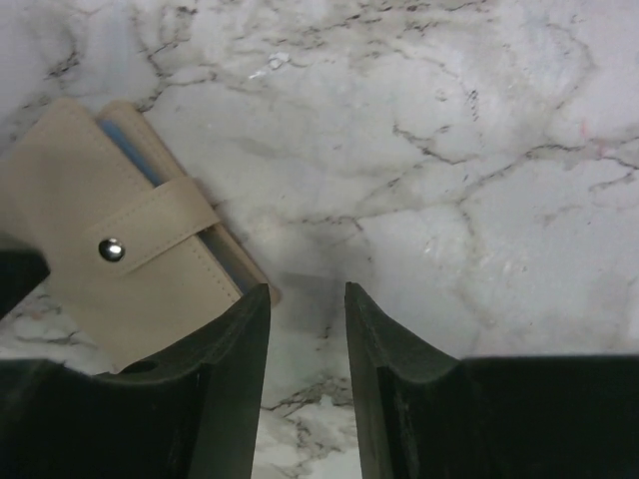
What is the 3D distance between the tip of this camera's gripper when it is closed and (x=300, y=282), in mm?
18

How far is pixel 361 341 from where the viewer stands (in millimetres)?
89

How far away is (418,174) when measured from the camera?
0.491 feet

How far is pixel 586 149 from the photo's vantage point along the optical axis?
0.141 meters

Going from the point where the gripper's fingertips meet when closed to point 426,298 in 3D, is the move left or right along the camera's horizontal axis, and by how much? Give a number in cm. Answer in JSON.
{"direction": "right", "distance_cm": 5.0}

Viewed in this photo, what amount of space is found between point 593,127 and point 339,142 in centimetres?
9.1

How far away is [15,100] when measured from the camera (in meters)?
0.157

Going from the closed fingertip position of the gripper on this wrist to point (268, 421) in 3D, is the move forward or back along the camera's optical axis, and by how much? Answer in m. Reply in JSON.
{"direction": "forward", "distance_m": 0.039}

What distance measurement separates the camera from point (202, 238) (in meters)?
0.151

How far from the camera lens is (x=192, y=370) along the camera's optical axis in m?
0.070

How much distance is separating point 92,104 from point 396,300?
0.481 feet

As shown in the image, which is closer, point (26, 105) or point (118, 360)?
point (26, 105)

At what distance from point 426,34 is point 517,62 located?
33 millimetres

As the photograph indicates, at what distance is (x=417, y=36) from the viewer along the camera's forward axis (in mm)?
137

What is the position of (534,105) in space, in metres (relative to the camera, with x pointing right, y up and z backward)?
(0.076, 0.049, -0.139)

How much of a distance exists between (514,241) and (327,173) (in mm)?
78

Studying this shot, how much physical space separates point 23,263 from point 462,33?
0.181 m

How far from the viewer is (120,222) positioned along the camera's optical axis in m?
0.144

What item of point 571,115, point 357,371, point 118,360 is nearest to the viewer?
point 357,371

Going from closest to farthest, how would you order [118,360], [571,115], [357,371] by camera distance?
[357,371]
[571,115]
[118,360]

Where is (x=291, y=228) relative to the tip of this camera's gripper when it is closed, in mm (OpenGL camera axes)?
(-7, 25, -11)

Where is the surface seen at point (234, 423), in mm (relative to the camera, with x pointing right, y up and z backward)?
(-19, -40, -86)

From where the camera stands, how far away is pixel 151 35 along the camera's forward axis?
0.477 feet

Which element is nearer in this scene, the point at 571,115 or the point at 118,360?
the point at 571,115

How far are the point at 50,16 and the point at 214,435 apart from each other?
6.50 inches

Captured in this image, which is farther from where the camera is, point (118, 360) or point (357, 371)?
point (118, 360)

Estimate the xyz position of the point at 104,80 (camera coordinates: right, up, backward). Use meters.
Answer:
(-0.085, 0.063, -0.151)
